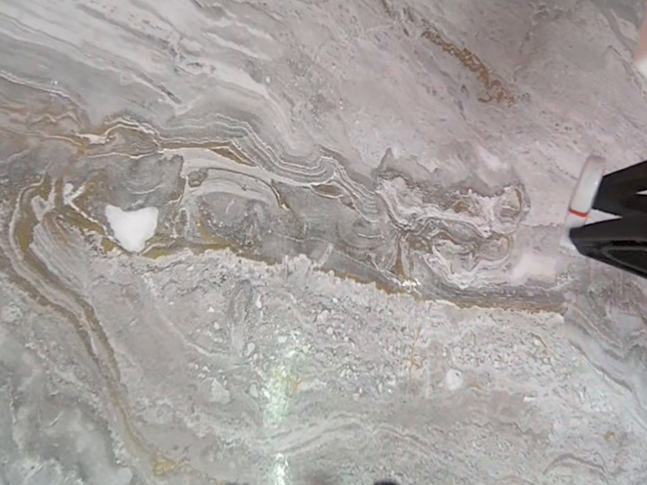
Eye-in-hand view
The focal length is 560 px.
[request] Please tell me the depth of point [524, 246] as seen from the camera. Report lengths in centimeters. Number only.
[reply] 32.8
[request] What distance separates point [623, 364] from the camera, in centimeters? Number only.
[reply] 35.9
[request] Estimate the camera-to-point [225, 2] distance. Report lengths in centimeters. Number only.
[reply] 25.3
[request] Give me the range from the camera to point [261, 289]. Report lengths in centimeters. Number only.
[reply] 25.6
